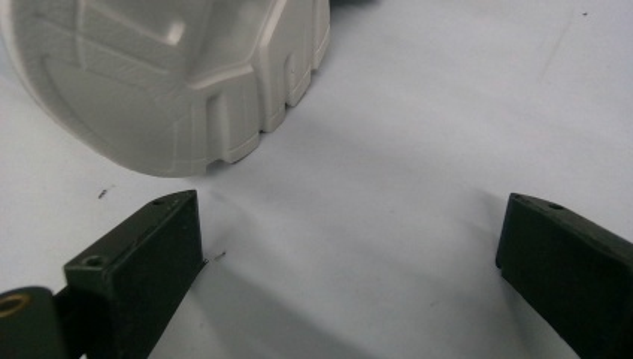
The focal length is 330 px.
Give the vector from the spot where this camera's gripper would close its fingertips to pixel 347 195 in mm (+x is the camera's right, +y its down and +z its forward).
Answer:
(1, -1, -5)

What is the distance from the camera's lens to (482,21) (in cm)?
14.4

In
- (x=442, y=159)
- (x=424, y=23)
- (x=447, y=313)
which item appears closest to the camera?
(x=447, y=313)

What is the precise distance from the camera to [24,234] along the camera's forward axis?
100 millimetres

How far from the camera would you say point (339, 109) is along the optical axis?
0.405 feet

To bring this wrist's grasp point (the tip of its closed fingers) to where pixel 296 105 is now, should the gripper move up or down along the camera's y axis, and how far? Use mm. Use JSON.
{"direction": "up", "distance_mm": 35}

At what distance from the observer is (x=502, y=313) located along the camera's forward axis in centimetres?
9.0

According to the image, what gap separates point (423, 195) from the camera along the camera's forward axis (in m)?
0.108

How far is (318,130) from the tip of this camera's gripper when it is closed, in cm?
2.6

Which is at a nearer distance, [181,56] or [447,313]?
[181,56]

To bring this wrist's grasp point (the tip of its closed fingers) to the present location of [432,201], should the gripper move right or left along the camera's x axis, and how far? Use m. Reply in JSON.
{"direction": "right", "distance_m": 0.029}

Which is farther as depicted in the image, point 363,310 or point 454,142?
point 454,142

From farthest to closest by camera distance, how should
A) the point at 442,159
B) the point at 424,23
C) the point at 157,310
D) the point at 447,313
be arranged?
the point at 424,23, the point at 442,159, the point at 447,313, the point at 157,310

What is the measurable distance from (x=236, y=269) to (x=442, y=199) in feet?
0.228

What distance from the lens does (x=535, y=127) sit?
11.9 cm

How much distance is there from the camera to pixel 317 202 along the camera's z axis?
10.7 centimetres

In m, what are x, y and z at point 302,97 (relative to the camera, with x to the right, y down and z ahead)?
(-0.005, -0.031, 0.126)

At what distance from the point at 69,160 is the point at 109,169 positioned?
0.051ft

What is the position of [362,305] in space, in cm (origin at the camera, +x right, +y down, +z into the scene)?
(1.3, 3.6, 9.3)

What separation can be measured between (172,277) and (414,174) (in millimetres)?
81

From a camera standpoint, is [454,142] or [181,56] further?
[454,142]

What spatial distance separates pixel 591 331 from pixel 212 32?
10.2cm

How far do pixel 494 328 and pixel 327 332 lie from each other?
0.047 m

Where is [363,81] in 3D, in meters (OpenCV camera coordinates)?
(0.019, -0.039, 0.129)

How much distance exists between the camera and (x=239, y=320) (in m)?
0.091

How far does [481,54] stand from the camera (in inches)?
5.32
